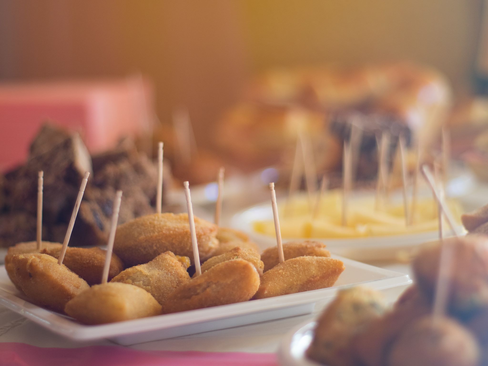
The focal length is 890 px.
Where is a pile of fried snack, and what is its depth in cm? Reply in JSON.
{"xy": [166, 271], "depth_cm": 54.2}
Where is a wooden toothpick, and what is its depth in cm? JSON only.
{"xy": [111, 236], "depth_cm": 51.5}
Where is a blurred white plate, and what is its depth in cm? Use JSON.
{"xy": [338, 244], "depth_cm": 68.4}
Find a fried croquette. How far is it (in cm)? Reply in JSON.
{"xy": [162, 237], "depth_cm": 57.5}
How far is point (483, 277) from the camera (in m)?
0.418
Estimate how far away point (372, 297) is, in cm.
43.9
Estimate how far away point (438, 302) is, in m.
0.415
